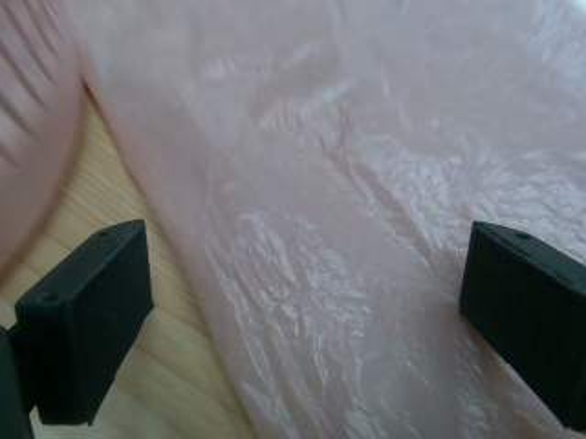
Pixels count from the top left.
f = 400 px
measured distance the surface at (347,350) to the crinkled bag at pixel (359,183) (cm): 5.2
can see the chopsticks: False.
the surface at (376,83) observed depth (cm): 14.7
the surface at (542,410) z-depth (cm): 10.1
